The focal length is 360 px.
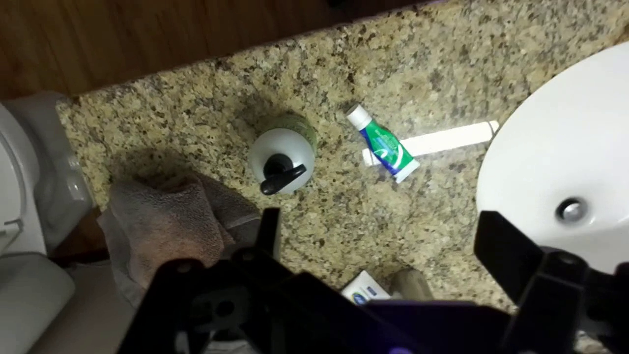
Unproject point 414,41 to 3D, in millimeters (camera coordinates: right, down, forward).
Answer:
(119, -164, 429)

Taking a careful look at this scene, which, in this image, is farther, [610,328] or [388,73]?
[388,73]

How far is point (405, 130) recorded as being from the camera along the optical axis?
46.4 cm

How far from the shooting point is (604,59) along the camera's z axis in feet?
1.395

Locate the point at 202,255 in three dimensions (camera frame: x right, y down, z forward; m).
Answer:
(-0.130, 0.089, 0.420)

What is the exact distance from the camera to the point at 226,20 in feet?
4.040

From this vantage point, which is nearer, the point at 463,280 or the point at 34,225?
the point at 463,280

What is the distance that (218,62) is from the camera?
0.445m

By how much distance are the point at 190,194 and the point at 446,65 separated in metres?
0.335

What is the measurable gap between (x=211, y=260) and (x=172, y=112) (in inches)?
7.69

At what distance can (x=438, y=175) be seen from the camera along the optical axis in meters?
0.483

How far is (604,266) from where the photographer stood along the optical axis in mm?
499

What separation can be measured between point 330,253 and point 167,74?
328 mm

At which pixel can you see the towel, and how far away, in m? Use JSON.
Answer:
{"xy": [169, 221], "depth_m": 0.396}

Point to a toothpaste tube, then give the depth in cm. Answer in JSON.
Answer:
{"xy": [387, 147], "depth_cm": 45.5}

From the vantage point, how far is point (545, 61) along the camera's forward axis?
42.9 centimetres

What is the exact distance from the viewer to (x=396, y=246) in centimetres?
52.0

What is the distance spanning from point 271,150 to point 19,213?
40.47 inches

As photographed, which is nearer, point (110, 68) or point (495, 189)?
point (495, 189)
